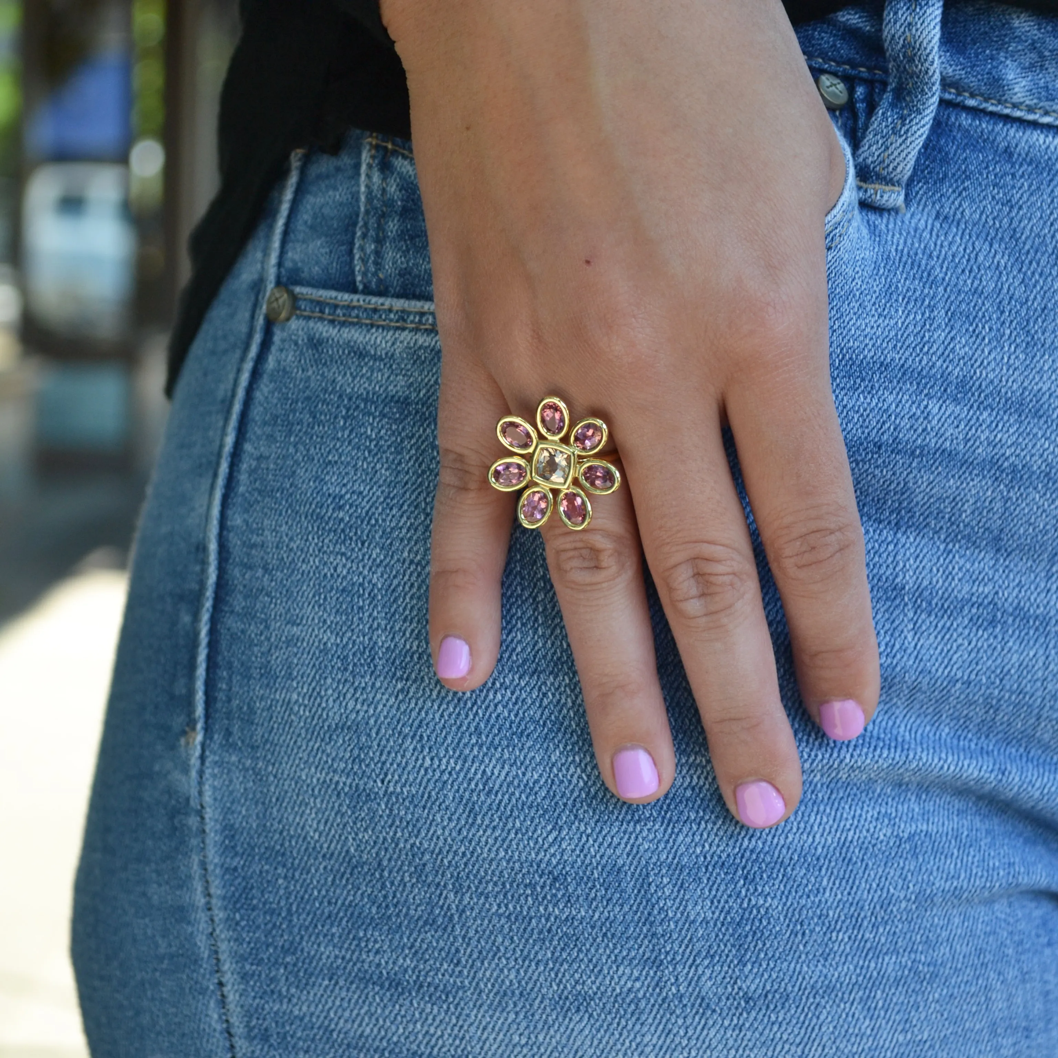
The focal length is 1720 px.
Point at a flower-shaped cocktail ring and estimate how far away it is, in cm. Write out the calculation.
Position in the image: (553, 465)
Endpoints: (511, 415), (590, 519)
Span in pixels = √((590 − 511)² + (519 − 415)²) = 131 px
Actual span ≈ 2.5 cm
Depth = focal length × actual span ÷ span in pixels = 1720 × 2.5 ÷ 131 = 32.8 cm
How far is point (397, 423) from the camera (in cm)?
35.4
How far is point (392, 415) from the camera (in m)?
0.355
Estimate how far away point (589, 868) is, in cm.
34.2
